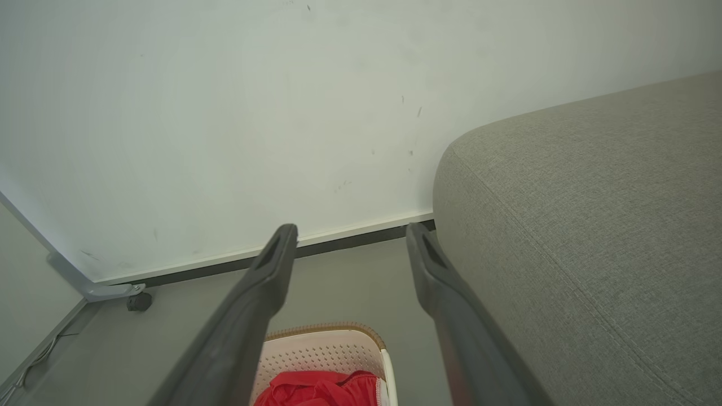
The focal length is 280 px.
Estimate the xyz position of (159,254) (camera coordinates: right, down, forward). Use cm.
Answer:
(-63.4, 9.0, 83.9)

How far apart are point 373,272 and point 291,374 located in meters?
0.326

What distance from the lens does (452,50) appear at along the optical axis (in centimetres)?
55.7

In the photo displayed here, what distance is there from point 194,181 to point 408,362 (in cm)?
67.8

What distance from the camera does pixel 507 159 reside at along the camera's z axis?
384 mm

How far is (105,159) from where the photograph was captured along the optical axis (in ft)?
2.173

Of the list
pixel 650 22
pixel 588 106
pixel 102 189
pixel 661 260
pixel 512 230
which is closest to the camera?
pixel 661 260

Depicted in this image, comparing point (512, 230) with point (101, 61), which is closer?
point (512, 230)

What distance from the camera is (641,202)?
249mm

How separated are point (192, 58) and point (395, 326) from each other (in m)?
0.716

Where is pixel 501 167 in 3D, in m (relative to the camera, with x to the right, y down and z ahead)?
(0.196, -0.082, 0.381)

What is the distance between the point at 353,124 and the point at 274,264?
602 mm

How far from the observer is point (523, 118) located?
0.468 metres

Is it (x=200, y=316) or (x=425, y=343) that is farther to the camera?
(x=200, y=316)

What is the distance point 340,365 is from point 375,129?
514 mm

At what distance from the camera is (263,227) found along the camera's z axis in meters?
0.792

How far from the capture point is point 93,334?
0.796 m

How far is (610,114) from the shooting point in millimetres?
383

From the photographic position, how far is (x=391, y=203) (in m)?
0.762

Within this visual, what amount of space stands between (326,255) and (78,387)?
731mm

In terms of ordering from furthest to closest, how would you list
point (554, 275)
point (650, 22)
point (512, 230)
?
1. point (650, 22)
2. point (512, 230)
3. point (554, 275)

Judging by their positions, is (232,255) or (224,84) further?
(232,255)

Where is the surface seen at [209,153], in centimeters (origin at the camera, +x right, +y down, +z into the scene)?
(-37.6, -17.9, 66.4)
